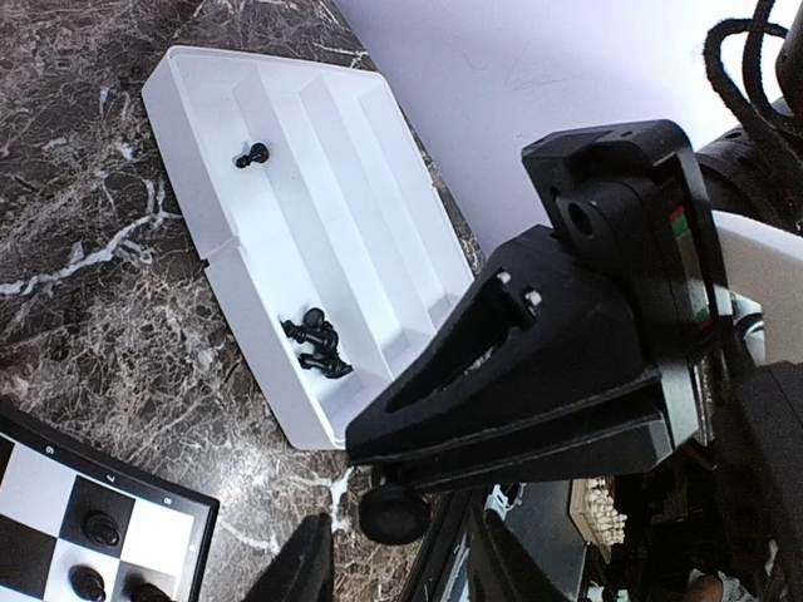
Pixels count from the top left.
Question: So is the black chessmen at pixel (316, 331) closer to the fingertips, or the black pawn at pixel (88, 583)? Answer in JSON.
Answer: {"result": "black pawn"}

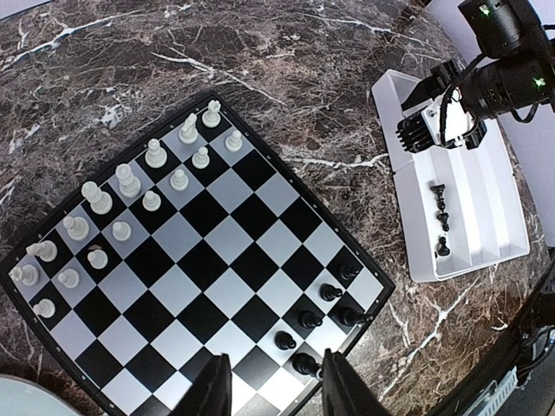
Question: So is the white tray at pixel (486, 236) closer to the fingertips, or the board at pixel (217, 272)? Answer in JSON.
Answer: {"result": "board"}

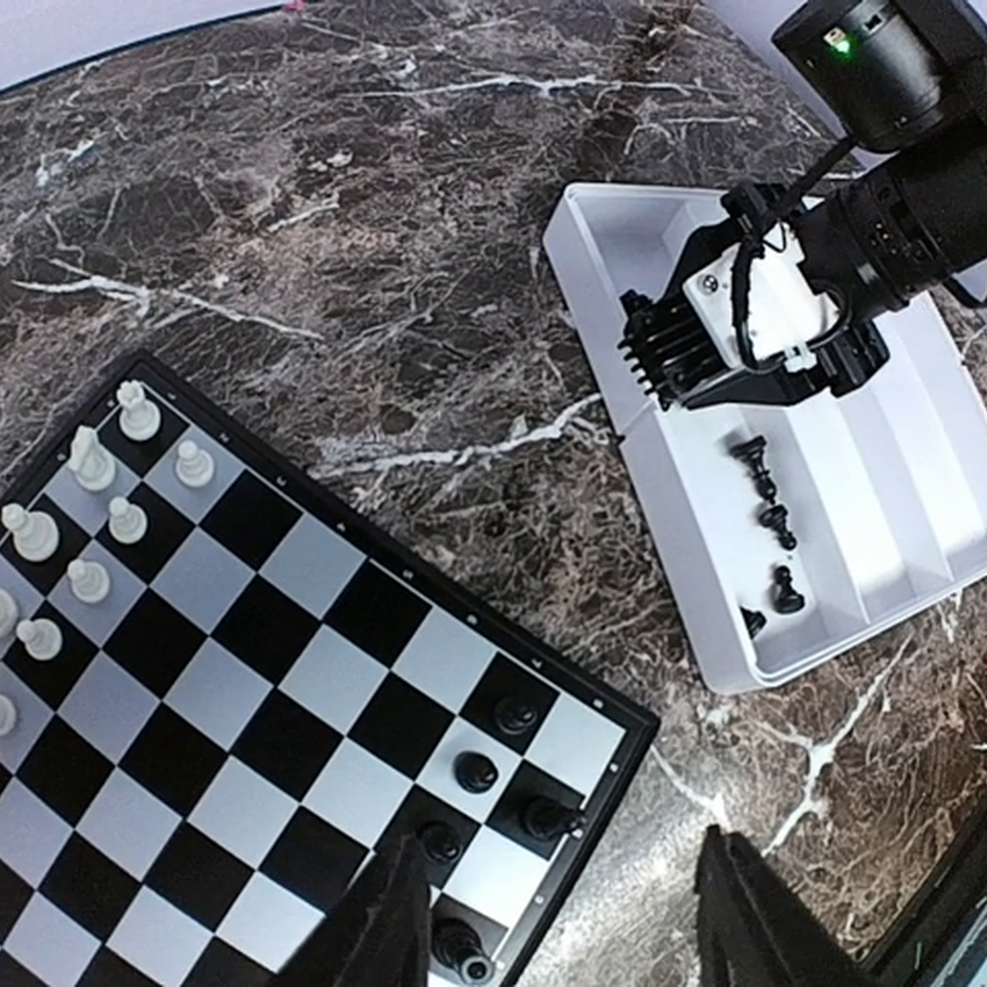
Question: So is the white tray at pixel (897, 482) closer to the fingertips, or the board at pixel (270, 698)? Answer in JSON.
Answer: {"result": "board"}

